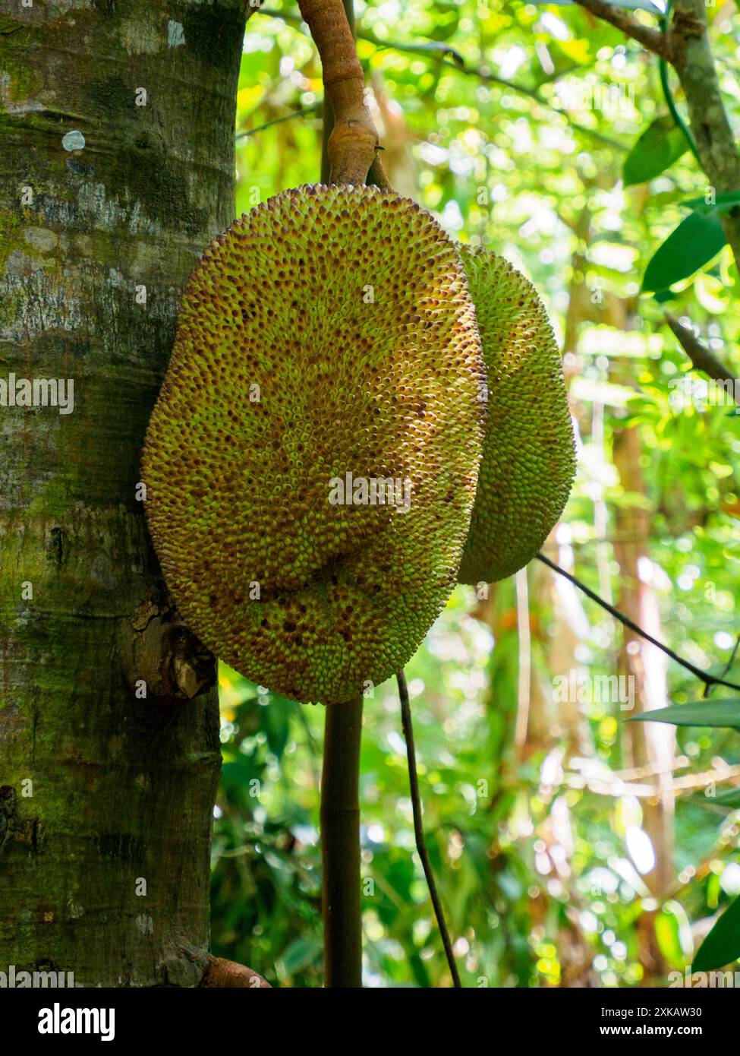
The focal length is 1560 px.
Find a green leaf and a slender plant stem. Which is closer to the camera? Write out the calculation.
Green leaf: pixel (684, 251), depth ≈ 131.8 cm
Slender plant stem: pixel (421, 829), depth ≈ 148.3 cm
Depths: 131.8 < 148.3
Closer: green leaf
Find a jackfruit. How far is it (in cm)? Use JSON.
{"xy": [316, 427], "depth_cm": 116.5}
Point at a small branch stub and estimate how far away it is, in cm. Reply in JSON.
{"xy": [231, 976], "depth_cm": 117.1}
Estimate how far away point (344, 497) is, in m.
1.171
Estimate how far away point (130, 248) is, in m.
1.207
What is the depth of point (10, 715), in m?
1.110
